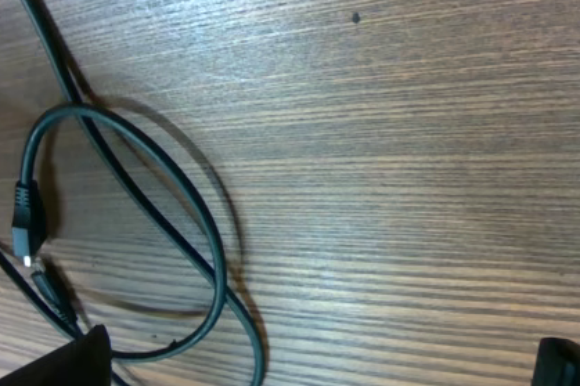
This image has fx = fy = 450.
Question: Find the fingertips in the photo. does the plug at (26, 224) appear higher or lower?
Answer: In the photo, the plug at (26, 224) appears higher than the fingertips.

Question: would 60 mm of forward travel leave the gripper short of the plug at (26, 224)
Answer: Yes.

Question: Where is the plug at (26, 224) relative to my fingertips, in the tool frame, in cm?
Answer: It's 16.0 cm to the left, 4.1 cm down and 13.3 cm forward.

